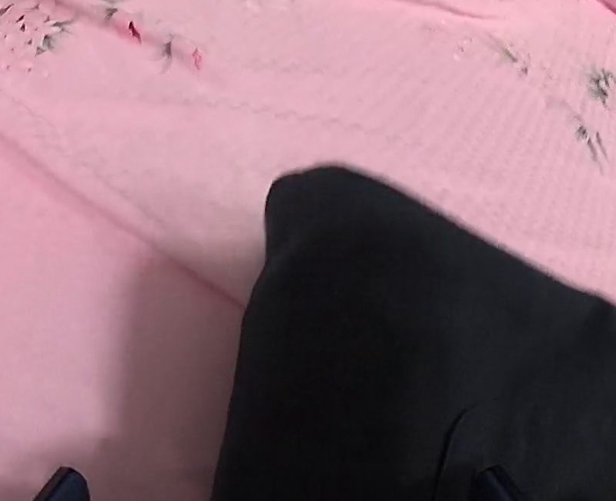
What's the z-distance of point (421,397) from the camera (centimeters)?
About 10.4 cm.
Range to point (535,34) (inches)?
It's 13.2 in away.
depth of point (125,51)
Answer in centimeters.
Depth: 21.6 cm.
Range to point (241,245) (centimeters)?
I'd say 17.6 cm.
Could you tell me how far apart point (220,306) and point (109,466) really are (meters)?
roughly 0.066 m
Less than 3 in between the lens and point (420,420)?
No
